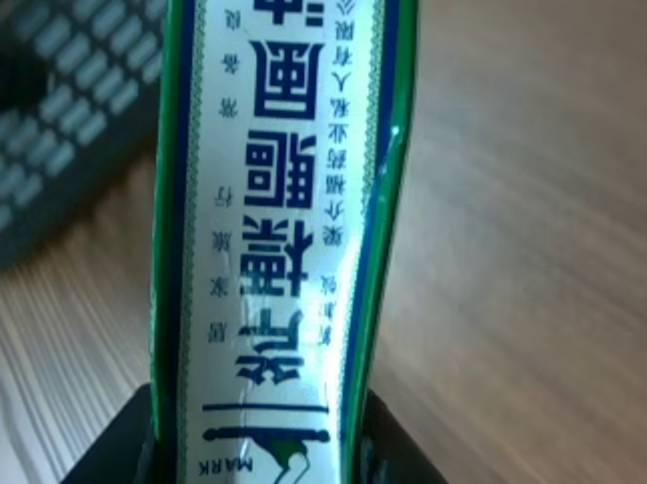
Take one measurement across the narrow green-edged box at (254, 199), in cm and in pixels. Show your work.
True size ~ 2.7 cm
Opposite edges: (158, 194), (396, 207)
Apparent size = sqrt((396 - 158)**2 + (207 - 194)**2) = 238 px
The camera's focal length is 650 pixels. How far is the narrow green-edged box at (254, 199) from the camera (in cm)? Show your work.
Distance = focal length * true size / apparent size = 650 * 2.7 / 238 = 7.4 cm
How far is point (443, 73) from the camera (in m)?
0.460
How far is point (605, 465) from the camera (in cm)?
32.7
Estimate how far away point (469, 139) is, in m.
0.430
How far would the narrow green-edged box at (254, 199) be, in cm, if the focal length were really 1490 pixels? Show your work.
Distance = focal length * true size / apparent size = 1490 * 2.7 / 238 = 16.9 cm
